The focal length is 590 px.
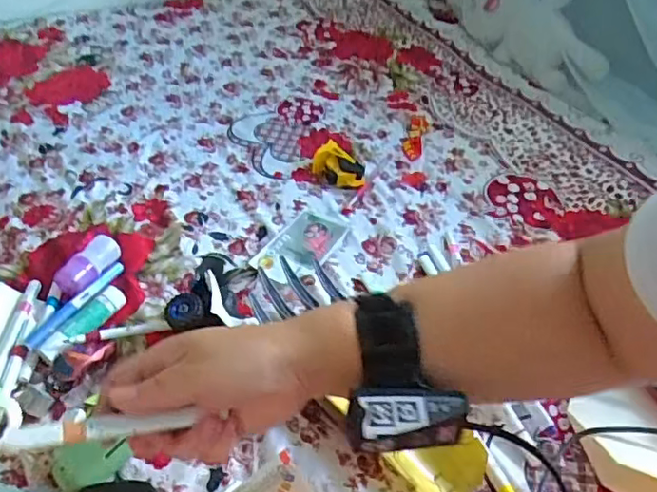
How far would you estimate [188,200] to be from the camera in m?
0.741

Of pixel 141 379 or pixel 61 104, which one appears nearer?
pixel 141 379

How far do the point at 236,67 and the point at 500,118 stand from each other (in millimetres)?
453

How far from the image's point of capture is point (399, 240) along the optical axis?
70.7 cm

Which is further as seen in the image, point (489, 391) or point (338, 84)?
point (338, 84)

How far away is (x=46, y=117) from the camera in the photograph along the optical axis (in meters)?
0.865

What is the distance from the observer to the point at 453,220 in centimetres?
74.3

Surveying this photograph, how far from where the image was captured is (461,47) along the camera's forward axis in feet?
3.665

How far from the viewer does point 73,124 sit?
2.797 ft

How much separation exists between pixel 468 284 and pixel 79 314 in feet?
1.286

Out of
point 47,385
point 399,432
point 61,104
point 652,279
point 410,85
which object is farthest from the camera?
point 410,85

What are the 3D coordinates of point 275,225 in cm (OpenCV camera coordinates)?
(-6.5, -2.5, 71.6)

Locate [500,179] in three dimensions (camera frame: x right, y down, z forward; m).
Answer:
(0.236, -0.091, 0.829)

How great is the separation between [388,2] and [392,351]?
1.058 metres

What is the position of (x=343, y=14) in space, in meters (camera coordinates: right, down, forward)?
(0.031, -0.472, 1.215)

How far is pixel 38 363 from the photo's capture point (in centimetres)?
55.5

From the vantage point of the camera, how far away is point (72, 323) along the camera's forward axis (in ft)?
1.855

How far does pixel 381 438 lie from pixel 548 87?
852mm

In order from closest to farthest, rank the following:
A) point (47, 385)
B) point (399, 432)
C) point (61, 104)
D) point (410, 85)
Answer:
point (399, 432), point (47, 385), point (61, 104), point (410, 85)

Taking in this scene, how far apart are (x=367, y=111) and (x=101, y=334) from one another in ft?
1.832

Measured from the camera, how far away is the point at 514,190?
81.3cm

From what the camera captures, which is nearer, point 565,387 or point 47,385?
point 565,387

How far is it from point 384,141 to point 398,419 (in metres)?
0.586
